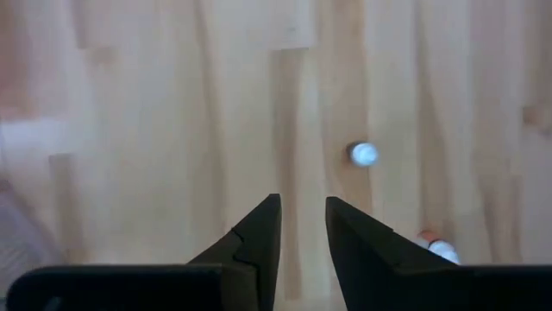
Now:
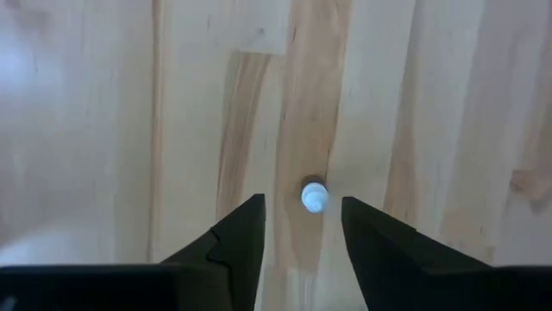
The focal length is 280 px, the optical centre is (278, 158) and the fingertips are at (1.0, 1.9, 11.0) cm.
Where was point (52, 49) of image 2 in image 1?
[119, 80]
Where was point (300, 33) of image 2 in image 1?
[324, 26]
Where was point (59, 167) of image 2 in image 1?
[135, 176]
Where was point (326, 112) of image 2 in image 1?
[357, 87]
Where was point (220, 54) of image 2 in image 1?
[261, 55]
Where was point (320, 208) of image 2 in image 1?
[371, 160]
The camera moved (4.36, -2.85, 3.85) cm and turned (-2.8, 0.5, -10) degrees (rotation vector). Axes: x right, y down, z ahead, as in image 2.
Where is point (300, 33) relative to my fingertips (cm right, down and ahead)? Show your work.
In image 1: (324, 26)
Lens distortion: small
Corrected for the turn = (324, 26) rotated by (2.8, -0.5, 10) degrees = (346, 19)
Disparity in x = 346 - 300 = 46 px
Pixels from centre = 346 - 278 = 68 px
Depth = (focal length * move right - pixels from centre * move ahead) / disparity = (280 * 4.36 - 68 * 3.85) / 46 = (1220.8 - 261.8) / 46 = 959 / 46 = 20.8 cm
Right of the camera = (x - centre x) * depth / focal length = (300 - 278) * 20.8 / 280 = 1.6 cm
Down from the camera = (y - centre y) * depth / focal length = (33 - 158) * 20.8 / 280 = -9.3 cm
Offset = (right, down, depth) - fingertips = (1.6, -9.3, 20.8) - (1.0, 1.9, 11.0) = (0.6, -11.2, 9.8) cm
Between the fingers? no
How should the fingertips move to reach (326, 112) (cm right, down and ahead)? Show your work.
In image 1: (357, 87)
Lens distortion: small
Corrected for the turn = (357, 87) rotated by (2.8, -0.5, 10) degrees = (368, 87)
Disparity in x = 368 - 326 = 42 px
Pixels from centre = 368 - 278 = 90 px
Depth = (focal length * move right - pixels from centre * move ahead) / disparity = (280 * 4.36 - 90 * 3.85) / 42 = (1220.8 - 346.5) / 42 = 874.3 / 42 = 20.8 cm
Right of the camera = (x - centre x) * depth / focal length = (326 - 278) * 20.8 / 280 = 3.6 cm
Down from the camera = (y - centre y) * depth / focal length = (112 - 158) * 20.8 / 280 = -3.4 cm
Offset = (right, down, depth) - fingertips = (3.6, -3.4, 20.8) - (1.0, 1.9, 11.0) = (2.6, -5.3, 9.8) cm
Between the fingers? no
